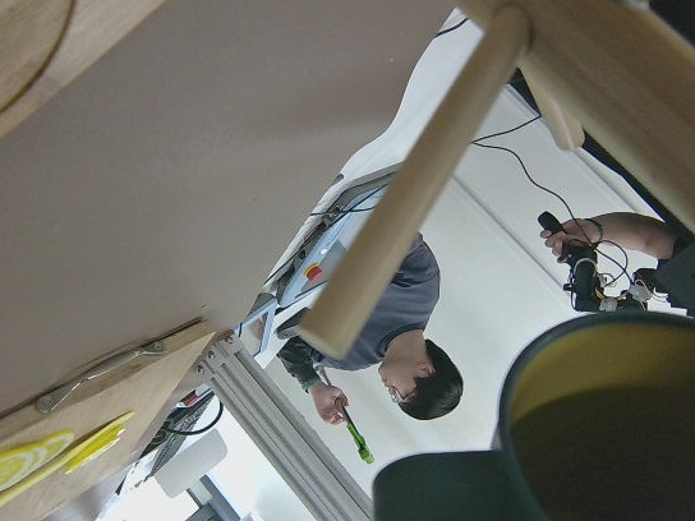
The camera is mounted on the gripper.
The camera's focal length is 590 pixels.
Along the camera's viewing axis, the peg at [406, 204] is 109 millimetres out.
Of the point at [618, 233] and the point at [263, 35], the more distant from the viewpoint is the point at [618, 233].
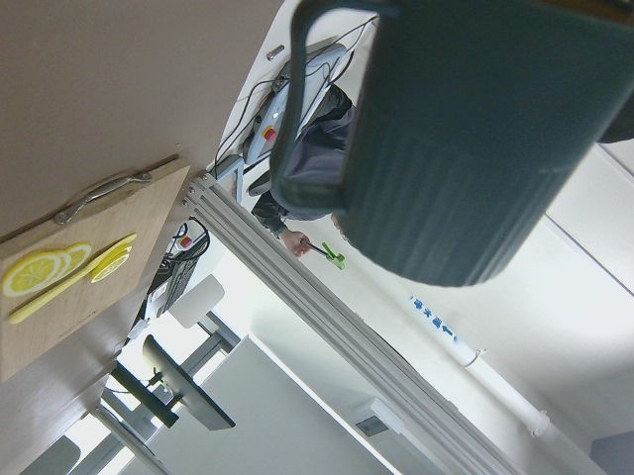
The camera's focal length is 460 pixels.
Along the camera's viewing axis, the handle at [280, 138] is 161 millimetres out.
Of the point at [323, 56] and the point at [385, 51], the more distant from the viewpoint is the point at [323, 56].
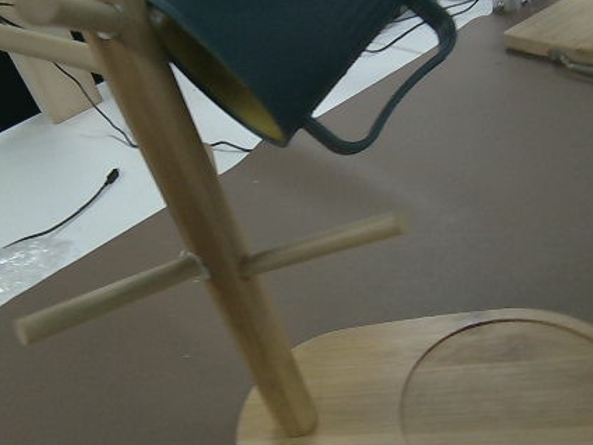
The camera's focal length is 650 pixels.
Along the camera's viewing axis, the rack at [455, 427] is 333 millimetres out.
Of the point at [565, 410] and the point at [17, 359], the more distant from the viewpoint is the point at [17, 359].
